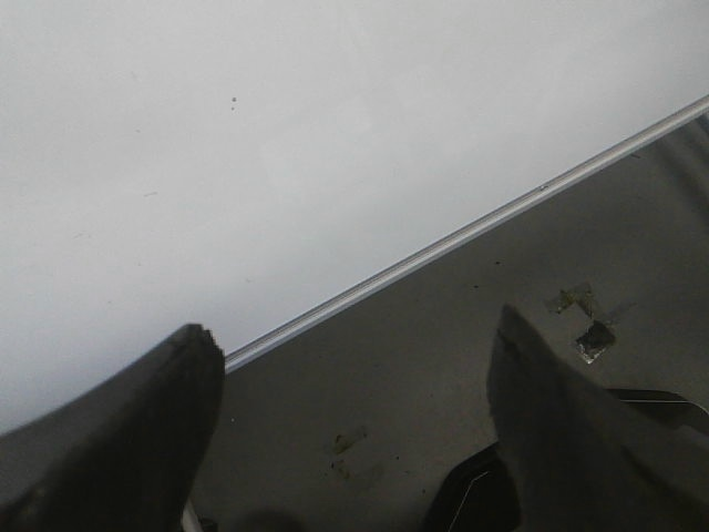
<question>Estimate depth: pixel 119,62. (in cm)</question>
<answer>That's 27.2 cm.</answer>
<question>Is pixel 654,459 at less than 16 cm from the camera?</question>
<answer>Yes.</answer>
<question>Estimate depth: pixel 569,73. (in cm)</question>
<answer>Maybe 38.8 cm.</answer>
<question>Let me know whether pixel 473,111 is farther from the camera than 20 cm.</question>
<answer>Yes.</answer>
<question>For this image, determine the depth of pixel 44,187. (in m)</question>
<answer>The depth is 0.294 m.</answer>
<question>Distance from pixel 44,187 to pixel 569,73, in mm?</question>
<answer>About 344 mm.</answer>
